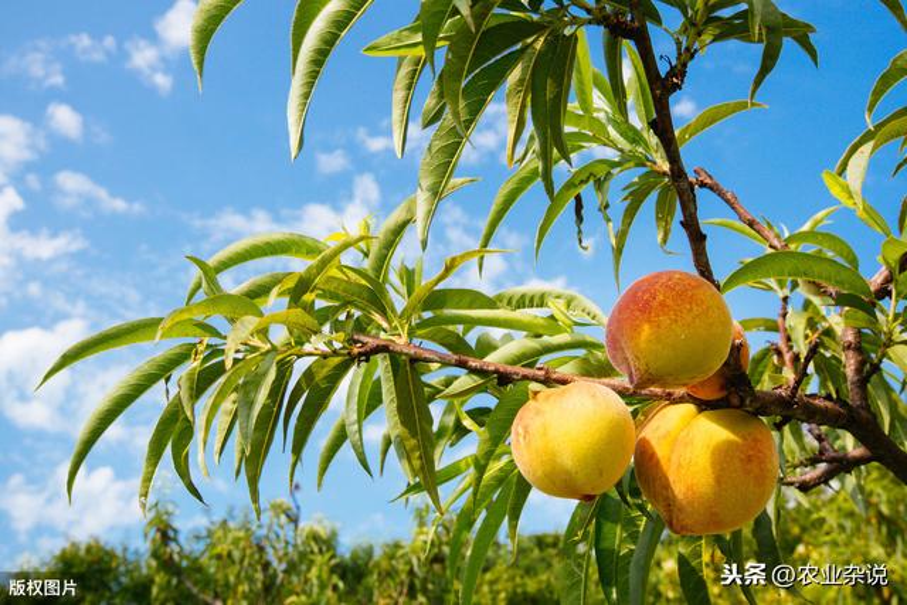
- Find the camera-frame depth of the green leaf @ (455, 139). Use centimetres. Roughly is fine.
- 61 centimetres.
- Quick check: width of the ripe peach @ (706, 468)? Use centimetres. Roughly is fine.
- 7 centimetres.
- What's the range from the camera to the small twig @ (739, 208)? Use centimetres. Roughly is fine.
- 79 centimetres.
